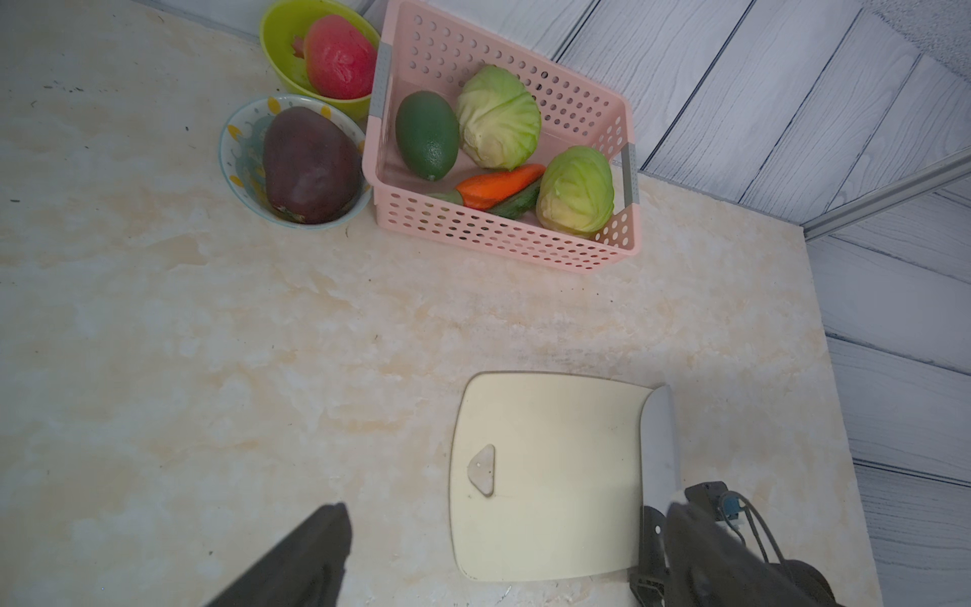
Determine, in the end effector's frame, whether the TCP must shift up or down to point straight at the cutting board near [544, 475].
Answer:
down
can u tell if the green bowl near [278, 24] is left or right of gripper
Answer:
left
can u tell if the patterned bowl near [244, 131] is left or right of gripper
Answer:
left
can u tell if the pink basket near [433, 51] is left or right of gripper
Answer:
left
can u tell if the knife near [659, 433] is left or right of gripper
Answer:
right
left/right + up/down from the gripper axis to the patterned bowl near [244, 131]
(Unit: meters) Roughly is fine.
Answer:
0.21 metres left / 0.09 metres up
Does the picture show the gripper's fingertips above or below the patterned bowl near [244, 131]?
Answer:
below
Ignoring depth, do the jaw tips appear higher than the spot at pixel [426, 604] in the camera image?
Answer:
yes
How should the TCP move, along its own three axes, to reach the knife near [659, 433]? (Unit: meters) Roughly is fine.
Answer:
0.21 metres right / 0.24 metres down / 0.26 metres forward
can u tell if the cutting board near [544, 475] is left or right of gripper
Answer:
right
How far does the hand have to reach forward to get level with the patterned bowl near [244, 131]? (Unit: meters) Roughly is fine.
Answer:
around 0.26 metres
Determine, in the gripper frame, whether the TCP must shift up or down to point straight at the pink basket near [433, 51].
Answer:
up
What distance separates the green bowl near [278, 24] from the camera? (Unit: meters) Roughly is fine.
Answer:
around 0.33 metres
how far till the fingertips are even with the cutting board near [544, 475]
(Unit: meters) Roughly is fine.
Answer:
around 0.19 metres
